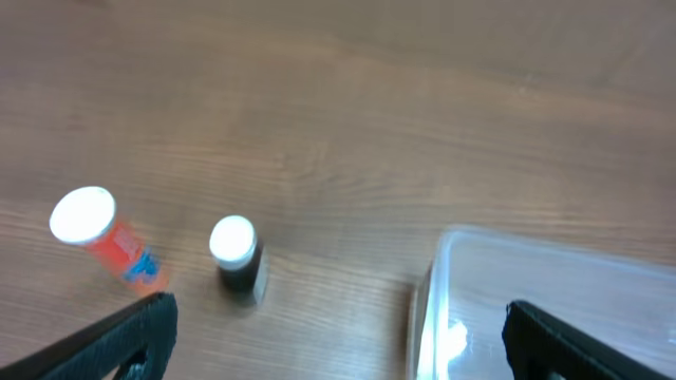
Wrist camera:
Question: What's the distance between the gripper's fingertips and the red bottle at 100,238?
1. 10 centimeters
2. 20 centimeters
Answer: 2

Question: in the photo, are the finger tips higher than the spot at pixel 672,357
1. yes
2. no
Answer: 1

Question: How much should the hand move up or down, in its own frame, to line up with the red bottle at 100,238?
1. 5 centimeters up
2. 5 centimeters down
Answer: 2

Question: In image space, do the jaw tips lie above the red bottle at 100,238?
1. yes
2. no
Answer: 2

